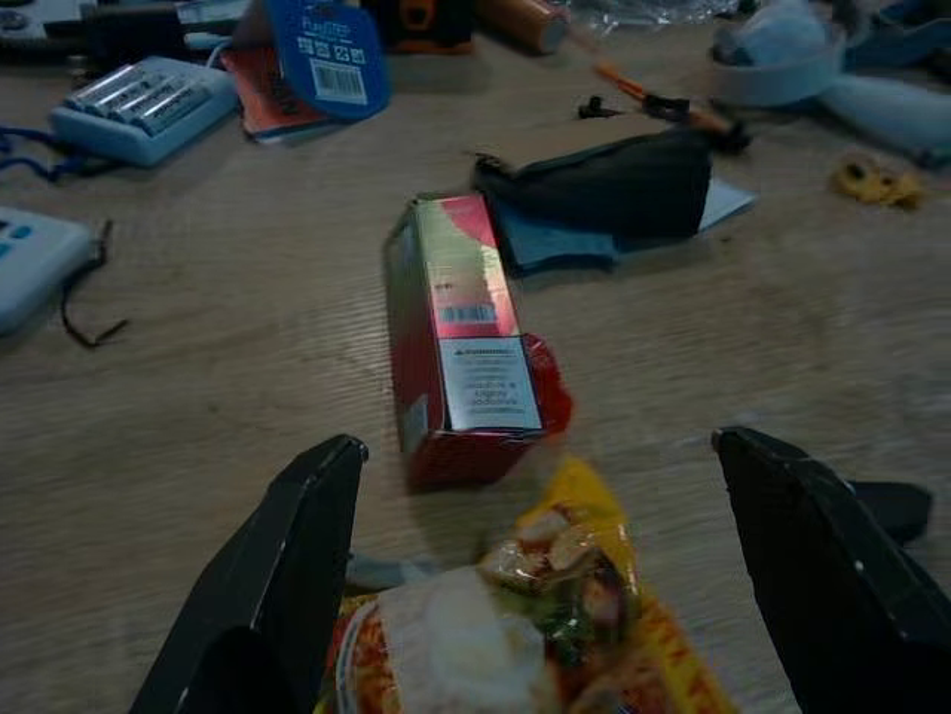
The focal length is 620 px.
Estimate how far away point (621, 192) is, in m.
0.276
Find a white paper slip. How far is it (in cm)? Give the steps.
Location: (491, 394)
Opposite edges: (444, 385), (530, 382)
Size in the image = sqrt((530 - 444)**2 + (385 - 382)**2) = 86 px
Physical size ~ 2.7 cm
Depth = focal length * physical size / size in the image = 620 * 2.7 / 86 = 19.5 cm
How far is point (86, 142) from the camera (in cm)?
31.5
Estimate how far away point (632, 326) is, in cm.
25.6
